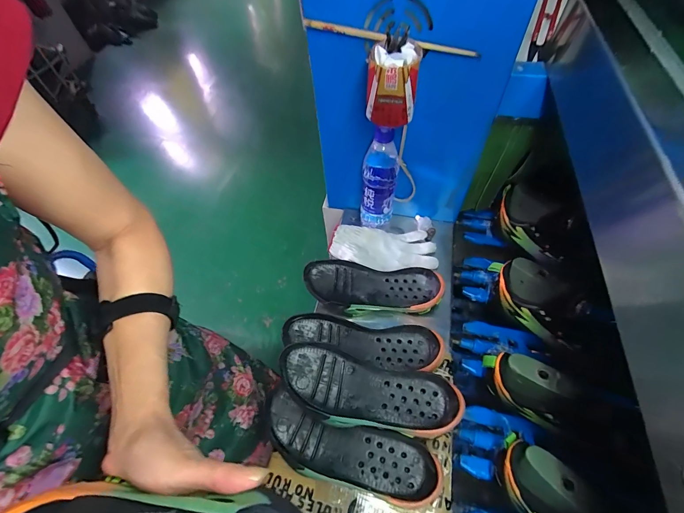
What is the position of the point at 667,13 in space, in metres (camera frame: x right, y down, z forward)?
(0.318, -0.237, 0.311)

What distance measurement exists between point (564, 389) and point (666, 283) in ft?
0.825

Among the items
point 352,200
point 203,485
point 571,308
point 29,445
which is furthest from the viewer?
point 352,200

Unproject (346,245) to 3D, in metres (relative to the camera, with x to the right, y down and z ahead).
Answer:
(0.009, -0.022, 0.610)

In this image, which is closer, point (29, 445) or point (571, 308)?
point (29, 445)

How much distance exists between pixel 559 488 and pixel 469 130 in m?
0.499

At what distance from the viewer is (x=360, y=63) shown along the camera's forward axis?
0.452 m

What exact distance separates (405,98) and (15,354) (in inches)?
17.71

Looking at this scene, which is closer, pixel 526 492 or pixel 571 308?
pixel 526 492

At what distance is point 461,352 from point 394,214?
0.306 m

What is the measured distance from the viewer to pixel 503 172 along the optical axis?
618 millimetres

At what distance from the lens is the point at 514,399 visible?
46.2 centimetres

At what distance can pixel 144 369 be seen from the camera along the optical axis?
0.904ft

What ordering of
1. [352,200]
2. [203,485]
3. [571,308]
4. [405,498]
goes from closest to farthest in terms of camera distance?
[203,485], [405,498], [571,308], [352,200]

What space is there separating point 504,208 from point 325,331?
0.414 meters

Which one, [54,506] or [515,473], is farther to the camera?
[515,473]

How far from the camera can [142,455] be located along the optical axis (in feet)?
0.717

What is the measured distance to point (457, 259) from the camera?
716 mm

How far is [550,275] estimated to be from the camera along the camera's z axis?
1.582 feet

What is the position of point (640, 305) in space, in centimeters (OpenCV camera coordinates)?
(47.2, 7.7, 50.4)

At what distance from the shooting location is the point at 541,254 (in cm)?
59.7

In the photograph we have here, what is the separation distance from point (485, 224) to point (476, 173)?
0.481ft

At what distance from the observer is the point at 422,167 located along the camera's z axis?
2.014 feet
